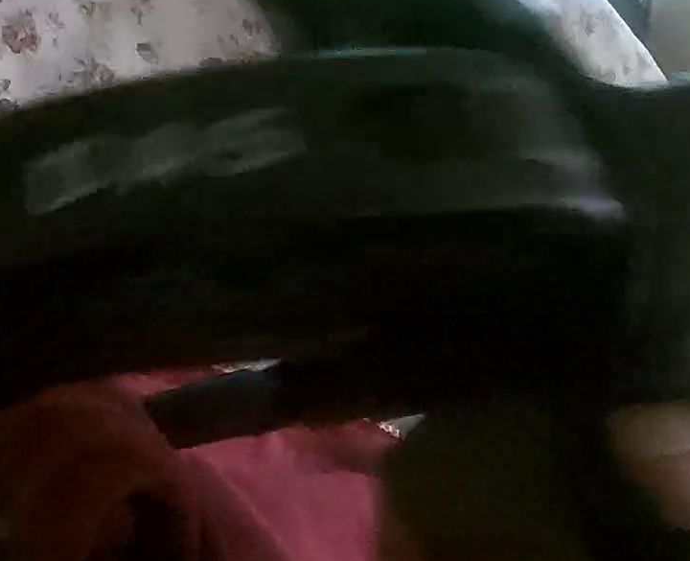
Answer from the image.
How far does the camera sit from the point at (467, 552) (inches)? About 3.5in from the camera.
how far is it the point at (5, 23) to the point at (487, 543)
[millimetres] Estimated: 389mm.
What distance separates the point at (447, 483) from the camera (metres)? The depth is 0.093m.
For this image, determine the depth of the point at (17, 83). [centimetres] I'd estimate 31.5cm.
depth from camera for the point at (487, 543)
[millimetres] It's roughly 88mm from the lens.
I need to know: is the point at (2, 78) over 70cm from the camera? No.
